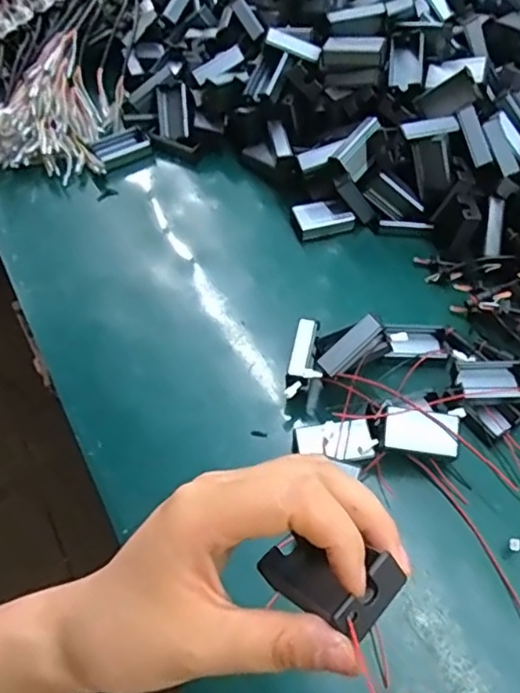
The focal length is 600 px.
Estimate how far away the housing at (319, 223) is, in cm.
53.5
